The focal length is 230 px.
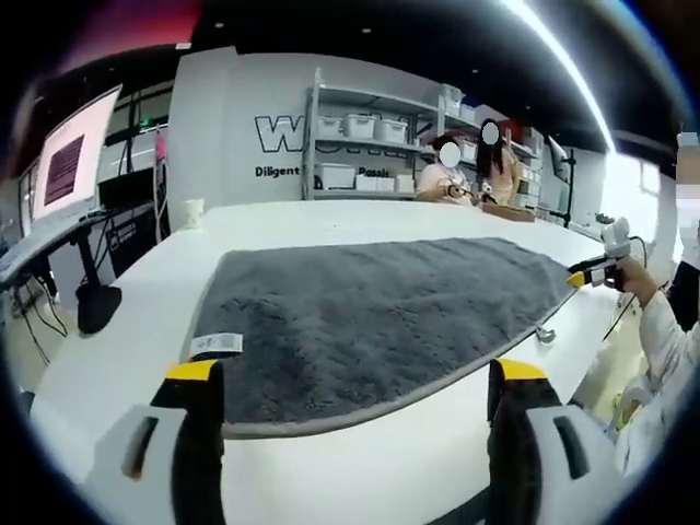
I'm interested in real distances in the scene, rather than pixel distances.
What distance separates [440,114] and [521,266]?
2681 mm

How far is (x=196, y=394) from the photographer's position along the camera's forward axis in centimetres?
6.2

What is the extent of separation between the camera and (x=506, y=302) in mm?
262

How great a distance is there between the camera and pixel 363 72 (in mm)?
2316

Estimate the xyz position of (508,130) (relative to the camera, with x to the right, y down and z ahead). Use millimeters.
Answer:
(2480, -2142, 2681)

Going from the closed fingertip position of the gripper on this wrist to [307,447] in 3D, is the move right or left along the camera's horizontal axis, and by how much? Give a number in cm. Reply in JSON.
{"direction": "left", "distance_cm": 2.6}

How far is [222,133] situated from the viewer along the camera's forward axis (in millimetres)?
1978

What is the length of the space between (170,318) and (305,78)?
306.9cm

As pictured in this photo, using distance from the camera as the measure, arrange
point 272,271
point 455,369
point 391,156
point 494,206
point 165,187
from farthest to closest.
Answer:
1. point 391,156
2. point 165,187
3. point 494,206
4. point 272,271
5. point 455,369

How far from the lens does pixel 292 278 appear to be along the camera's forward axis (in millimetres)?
301

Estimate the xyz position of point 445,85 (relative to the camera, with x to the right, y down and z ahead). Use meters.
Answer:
(1.176, -2.295, 2.176)

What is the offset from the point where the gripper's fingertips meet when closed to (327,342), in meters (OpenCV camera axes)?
(-0.021, 0.019, 0.068)

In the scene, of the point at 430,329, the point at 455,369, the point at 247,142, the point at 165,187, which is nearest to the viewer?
the point at 455,369

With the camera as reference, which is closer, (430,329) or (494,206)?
(430,329)

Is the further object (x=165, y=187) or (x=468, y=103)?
(x=468, y=103)

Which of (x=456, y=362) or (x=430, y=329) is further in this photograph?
(x=430, y=329)

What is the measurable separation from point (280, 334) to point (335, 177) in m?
2.415

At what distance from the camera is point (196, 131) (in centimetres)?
180.0

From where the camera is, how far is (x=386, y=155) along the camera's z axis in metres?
2.890

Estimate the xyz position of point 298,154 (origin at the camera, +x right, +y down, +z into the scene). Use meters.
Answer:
(-0.684, -1.295, 2.503)

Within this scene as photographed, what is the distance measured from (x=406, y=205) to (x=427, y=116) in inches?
93.20

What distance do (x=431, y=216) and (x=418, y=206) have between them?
286mm

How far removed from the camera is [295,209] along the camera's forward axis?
34.55 inches

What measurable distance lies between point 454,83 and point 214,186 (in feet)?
12.607

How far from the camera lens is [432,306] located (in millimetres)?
254

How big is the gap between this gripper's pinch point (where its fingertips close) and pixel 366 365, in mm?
56

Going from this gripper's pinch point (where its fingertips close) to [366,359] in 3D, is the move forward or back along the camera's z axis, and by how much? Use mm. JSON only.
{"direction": "forward", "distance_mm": 53}
